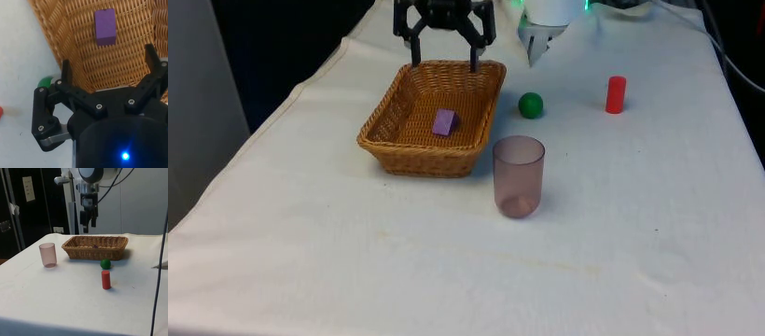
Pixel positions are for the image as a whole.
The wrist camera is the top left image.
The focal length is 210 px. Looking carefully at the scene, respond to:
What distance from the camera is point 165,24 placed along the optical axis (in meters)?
0.331

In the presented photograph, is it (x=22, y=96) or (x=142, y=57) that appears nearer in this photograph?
(x=142, y=57)

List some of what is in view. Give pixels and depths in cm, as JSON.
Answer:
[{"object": "basket", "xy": [68, 38], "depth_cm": 34.1}, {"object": "purple block", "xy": [105, 27], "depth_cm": 32.3}]

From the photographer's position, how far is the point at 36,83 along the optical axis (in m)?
0.430

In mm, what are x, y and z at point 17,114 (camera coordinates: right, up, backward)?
(-152, -69, -483)

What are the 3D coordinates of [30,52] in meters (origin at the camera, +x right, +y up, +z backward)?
(-0.097, 0.058, -0.387)

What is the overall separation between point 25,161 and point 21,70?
1.036 ft

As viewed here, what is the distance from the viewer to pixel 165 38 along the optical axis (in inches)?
13.47

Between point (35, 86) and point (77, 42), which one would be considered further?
point (35, 86)

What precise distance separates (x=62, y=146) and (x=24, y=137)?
0.102 meters

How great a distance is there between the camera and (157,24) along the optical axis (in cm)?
34.4

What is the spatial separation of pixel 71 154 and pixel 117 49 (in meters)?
0.339

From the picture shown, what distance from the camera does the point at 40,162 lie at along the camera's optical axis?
1.970ft

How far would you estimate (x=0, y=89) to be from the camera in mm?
438

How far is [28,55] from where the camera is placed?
0.391m

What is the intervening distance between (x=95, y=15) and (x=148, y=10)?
3.34 inches

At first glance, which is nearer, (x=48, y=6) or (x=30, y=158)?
(x=48, y=6)

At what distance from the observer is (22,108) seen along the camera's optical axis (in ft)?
1.548
